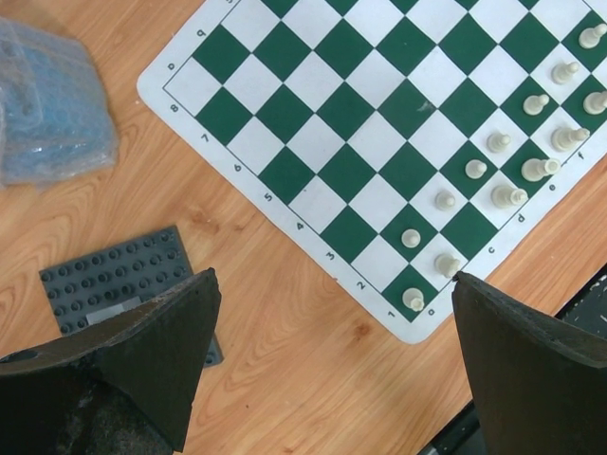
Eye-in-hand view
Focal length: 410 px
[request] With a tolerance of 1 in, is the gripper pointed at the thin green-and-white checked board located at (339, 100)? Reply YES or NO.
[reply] NO.
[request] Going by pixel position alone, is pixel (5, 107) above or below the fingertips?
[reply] Above.
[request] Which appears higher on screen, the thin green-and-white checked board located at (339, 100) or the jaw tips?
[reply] The thin green-and-white checked board located at (339, 100).
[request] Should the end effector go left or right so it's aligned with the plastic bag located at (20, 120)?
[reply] Left.
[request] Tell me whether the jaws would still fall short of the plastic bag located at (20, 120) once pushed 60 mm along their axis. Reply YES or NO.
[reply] YES.
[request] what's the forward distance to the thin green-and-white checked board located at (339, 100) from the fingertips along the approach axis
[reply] About 22.6 cm.
